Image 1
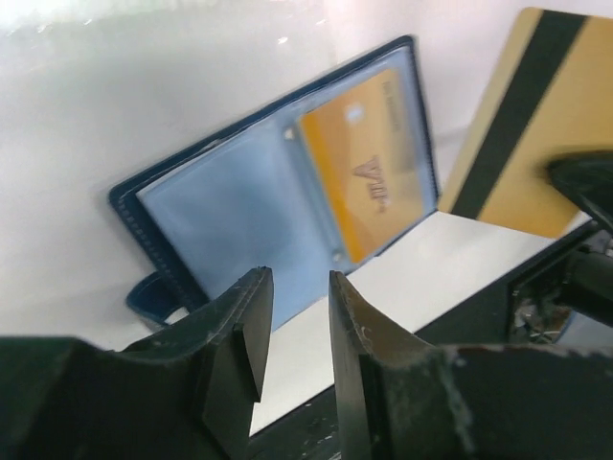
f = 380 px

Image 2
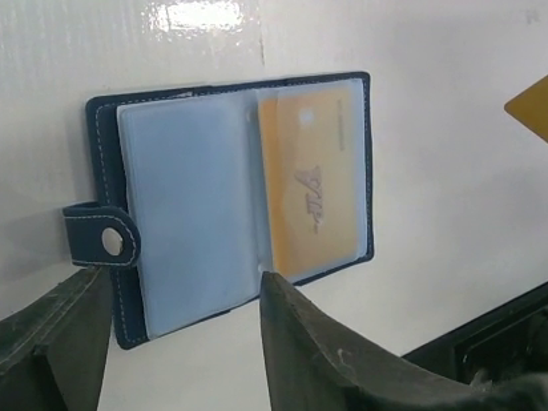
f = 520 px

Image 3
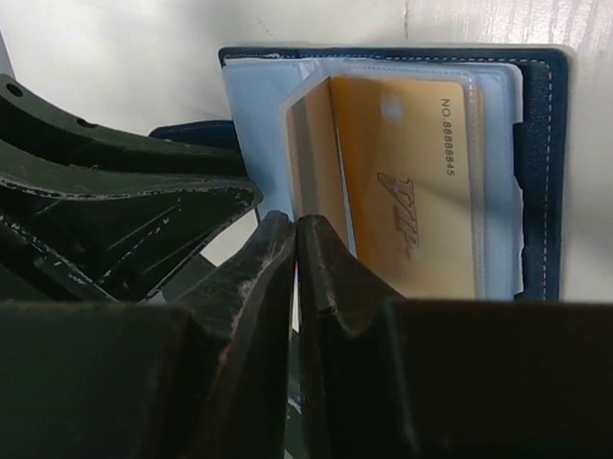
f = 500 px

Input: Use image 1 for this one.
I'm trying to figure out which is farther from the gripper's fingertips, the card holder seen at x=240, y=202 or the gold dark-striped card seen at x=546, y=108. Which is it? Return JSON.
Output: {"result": "gold dark-striped card"}
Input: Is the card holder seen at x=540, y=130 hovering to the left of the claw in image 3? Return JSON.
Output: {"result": false}
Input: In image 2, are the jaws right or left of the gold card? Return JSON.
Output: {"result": "left"}
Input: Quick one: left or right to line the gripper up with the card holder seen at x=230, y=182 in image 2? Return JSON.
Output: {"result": "right"}
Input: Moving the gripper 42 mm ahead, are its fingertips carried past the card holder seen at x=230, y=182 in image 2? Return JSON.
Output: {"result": false}
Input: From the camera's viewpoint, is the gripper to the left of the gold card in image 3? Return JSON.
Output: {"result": true}
